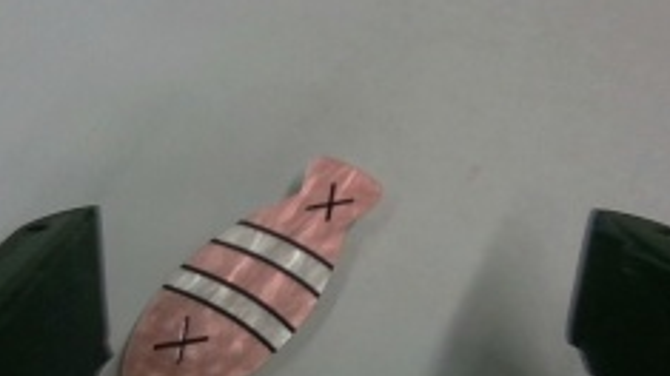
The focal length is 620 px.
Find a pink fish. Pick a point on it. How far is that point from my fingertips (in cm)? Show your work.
Where the fingertips would meet: at (335, 263), depth ≈ 11.4 cm
Pink fish: at (229, 309), depth ≈ 11.1 cm
Ahead = object depth - fingertip depth = 11.1 - 11.4 = -0.3 cm
Right of the fingertips ≈ -1.9 cm
Down from the fingertips ≈ 0.8 cm
Distance = √(ahead² + right² + down²) = √((-0.3)² + (-1.9)² + 0.8²) = 2.1 cm
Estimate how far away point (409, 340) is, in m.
0.112
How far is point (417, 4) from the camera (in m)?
0.150
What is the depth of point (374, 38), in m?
0.144
